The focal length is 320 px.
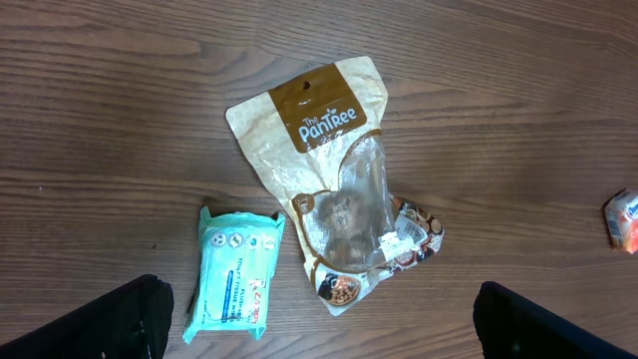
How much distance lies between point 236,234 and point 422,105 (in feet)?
0.766

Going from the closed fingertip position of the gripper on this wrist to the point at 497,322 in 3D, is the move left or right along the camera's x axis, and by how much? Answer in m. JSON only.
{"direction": "right", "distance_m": 0.048}

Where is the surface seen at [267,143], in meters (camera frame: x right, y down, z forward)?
(-0.047, -0.033, 0.287)

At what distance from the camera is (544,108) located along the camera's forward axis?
0.397 m

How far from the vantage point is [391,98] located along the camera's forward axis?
33.8 centimetres

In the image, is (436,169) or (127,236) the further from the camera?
(436,169)

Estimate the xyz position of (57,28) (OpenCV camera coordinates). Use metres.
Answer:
(-0.206, -0.119, 0.251)

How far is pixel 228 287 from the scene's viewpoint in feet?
0.957

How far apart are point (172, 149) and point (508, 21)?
1.266ft

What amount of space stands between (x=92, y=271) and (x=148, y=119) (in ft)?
0.471

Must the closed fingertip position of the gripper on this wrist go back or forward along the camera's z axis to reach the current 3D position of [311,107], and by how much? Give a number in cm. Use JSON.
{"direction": "forward", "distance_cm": 19.2}

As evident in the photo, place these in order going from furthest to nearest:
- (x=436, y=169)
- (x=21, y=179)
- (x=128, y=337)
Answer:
(x=436, y=169) > (x=21, y=179) > (x=128, y=337)

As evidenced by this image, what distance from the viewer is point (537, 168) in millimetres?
409

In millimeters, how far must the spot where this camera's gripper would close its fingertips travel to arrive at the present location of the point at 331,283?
234

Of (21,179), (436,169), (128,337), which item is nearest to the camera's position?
(128,337)

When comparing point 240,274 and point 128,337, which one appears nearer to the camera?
point 128,337

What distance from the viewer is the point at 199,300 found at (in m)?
0.285

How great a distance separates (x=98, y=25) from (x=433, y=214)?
369 mm

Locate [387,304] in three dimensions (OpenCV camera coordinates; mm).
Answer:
(77, 144, 375)

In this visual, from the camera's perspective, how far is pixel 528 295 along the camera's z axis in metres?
0.439

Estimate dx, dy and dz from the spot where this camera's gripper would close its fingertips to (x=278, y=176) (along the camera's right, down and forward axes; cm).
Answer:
(-3.7, -3.8, 20.2)

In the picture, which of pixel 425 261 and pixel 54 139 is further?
pixel 425 261

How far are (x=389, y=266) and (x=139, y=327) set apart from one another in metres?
0.266

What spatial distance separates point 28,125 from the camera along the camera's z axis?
0.254 m

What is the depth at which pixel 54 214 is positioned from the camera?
0.269m

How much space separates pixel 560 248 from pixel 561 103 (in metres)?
0.197

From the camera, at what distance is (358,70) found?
30.7 cm
